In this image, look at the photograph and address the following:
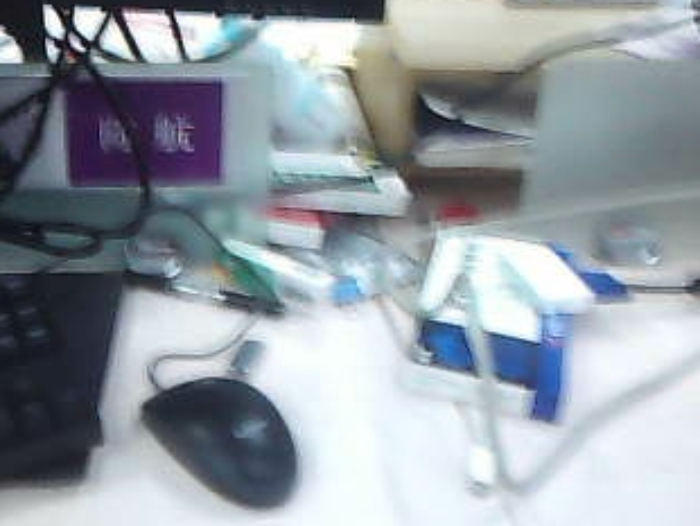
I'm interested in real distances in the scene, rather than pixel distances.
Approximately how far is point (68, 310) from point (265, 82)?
0.208m

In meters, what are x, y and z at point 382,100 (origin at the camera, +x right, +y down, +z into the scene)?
(0.028, -0.137, 0.864)

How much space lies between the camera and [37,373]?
1.892ft

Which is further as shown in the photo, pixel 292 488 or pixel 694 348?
pixel 694 348

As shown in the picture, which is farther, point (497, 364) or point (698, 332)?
point (698, 332)

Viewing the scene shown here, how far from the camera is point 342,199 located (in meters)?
0.798

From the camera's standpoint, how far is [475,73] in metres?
0.813

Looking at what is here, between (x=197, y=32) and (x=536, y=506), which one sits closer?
(x=536, y=506)

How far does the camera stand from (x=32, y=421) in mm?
547

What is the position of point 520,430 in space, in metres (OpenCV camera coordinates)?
(0.102, 0.101, 0.646)

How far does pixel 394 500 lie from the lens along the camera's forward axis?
1.913ft

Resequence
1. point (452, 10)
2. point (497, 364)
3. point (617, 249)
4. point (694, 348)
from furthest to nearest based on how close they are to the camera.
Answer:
point (452, 10), point (617, 249), point (694, 348), point (497, 364)

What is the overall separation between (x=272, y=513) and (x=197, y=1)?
27.6 centimetres

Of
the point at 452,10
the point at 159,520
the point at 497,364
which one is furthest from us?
the point at 452,10

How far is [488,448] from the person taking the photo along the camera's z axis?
0.624m

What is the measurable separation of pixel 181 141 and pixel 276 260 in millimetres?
111

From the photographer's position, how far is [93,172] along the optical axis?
70.5 cm

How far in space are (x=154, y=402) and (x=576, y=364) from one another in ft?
0.938

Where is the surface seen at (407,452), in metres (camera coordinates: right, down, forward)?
(0.033, 0.111, 0.618)

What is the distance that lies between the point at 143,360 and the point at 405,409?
17.3 cm

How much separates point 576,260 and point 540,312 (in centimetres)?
7.1

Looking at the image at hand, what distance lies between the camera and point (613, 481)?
615mm

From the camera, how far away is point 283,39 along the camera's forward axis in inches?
33.44
